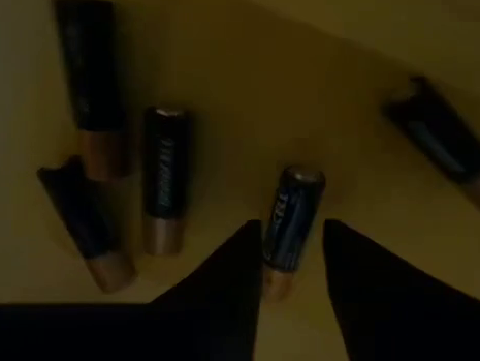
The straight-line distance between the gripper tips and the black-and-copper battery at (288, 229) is 0.004 m.
